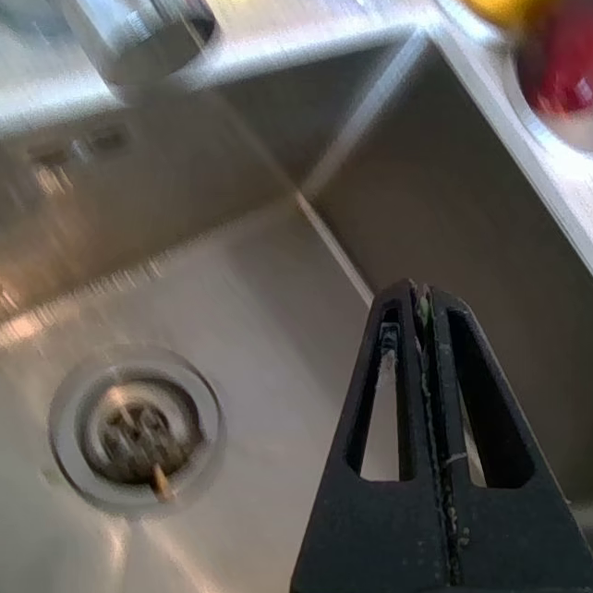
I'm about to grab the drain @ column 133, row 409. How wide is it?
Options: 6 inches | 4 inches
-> 4 inches
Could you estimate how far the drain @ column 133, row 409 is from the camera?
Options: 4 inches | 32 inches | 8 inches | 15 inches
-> 15 inches
